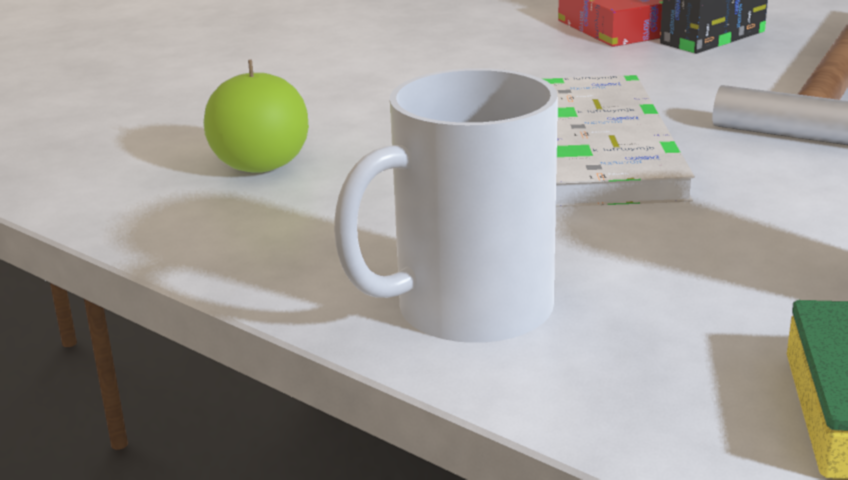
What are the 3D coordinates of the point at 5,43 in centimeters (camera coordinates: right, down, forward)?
(-35.1, -16.5, 98.5)

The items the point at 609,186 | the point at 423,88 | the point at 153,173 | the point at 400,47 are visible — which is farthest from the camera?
the point at 400,47

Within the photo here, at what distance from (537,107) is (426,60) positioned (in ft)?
1.24

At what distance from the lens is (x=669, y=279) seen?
582 millimetres

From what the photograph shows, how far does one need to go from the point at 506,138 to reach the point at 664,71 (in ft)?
1.33

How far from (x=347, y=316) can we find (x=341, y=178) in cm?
16.6

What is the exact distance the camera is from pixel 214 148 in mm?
702

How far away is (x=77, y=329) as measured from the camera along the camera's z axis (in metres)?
2.35

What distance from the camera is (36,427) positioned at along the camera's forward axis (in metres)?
2.05

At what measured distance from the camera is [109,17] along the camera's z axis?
1.05 meters

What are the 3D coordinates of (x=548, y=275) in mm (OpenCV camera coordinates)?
(57, 16, 542)

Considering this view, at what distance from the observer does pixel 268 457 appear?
6.409ft

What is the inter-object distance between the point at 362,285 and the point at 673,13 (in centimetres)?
48.3

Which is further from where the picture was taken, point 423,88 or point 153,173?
point 153,173

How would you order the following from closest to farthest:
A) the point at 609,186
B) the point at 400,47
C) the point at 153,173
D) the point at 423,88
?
1. the point at 423,88
2. the point at 609,186
3. the point at 153,173
4. the point at 400,47

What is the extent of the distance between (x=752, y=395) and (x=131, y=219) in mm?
358

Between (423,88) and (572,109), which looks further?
(572,109)

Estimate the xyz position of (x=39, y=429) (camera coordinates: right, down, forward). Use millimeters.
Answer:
(-669, 330, 2047)

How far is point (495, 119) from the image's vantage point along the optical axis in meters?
0.56

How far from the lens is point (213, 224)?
0.66m

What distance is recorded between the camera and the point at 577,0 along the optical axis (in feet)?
3.13

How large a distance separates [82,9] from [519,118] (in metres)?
0.70
